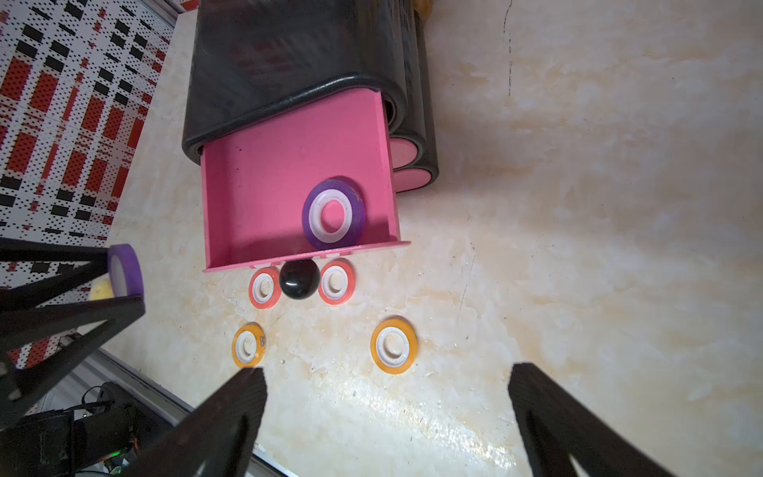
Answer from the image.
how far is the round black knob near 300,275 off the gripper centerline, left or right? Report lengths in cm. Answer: Left by 6.4 cm
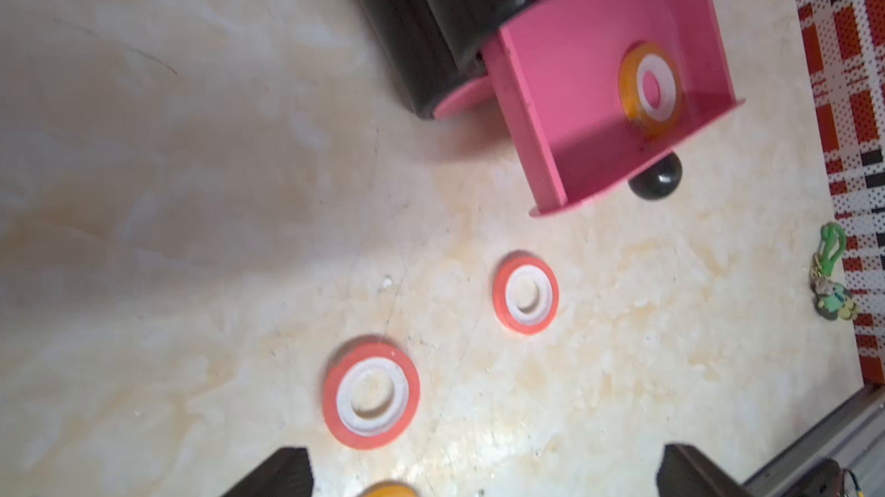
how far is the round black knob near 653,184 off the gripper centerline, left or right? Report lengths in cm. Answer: Right by 10.1 cm
